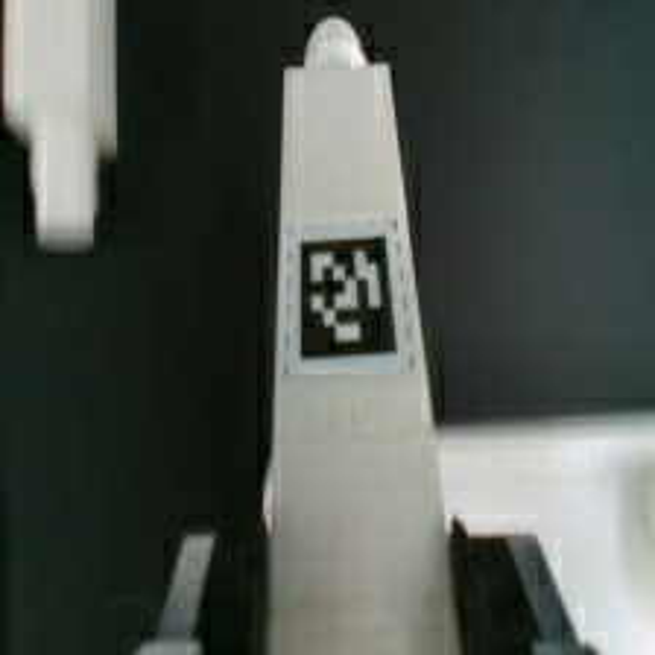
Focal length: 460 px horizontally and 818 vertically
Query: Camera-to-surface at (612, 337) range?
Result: 21.8 centimeters
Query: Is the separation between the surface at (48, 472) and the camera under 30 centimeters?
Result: yes
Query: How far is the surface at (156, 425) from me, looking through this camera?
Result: 19.9 centimeters
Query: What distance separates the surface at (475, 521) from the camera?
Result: 20.7 centimeters
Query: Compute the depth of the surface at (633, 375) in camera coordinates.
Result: 21.7 centimeters
